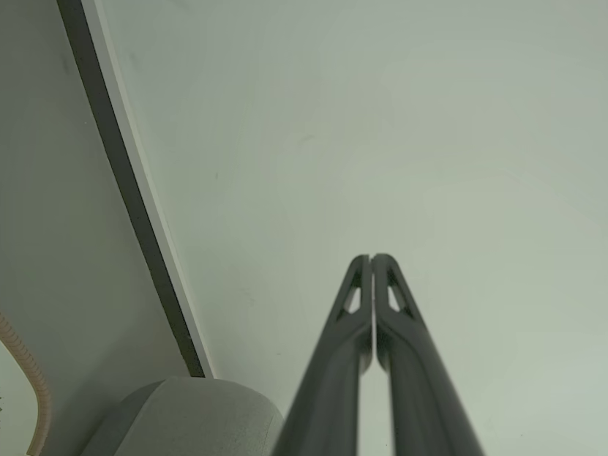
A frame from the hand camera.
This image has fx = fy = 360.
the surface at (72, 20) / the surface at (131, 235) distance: 0.38 m
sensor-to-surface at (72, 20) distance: 0.61 m
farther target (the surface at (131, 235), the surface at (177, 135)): the surface at (131, 235)
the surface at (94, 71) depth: 0.64 m
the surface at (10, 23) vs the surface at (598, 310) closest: the surface at (10, 23)
